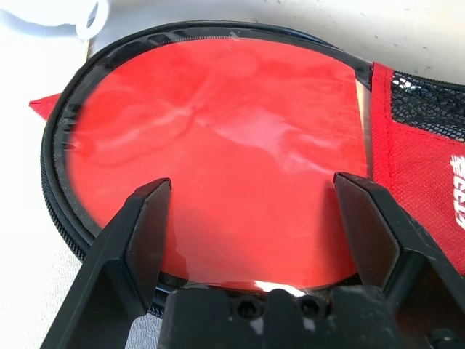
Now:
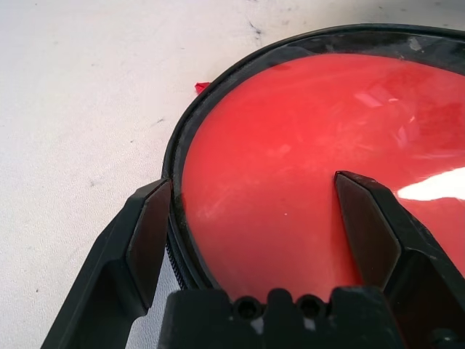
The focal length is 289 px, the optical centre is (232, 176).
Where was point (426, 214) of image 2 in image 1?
hidden
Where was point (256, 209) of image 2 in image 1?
[250, 205]
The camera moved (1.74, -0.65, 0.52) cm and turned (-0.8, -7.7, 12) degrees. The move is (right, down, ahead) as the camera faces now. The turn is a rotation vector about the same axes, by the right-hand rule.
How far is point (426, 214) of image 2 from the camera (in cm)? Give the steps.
Same point in image 1: hidden, so can't triangulate
Estimated depth ≈ 11.3 cm
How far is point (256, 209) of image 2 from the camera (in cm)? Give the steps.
Same point in image 1: (250, 205)
Lens distortion: small
With the camera's turn undone = (250, 205) rotated by (0.8, 7.7, -12) degrees = (295, 193)
Shift in x = 295 − 256 = 39 px
Pixels from centre = 295 − 232 = 63 px
Depth = (focal length × move right − pixels from centre × move ahead) ÷ shift = (289 × 1.74 − 63 × 0.52) ÷ 39 = (502.86 − 32.76) ÷ 39 = 470.1 ÷ 39 = 12.1 cm
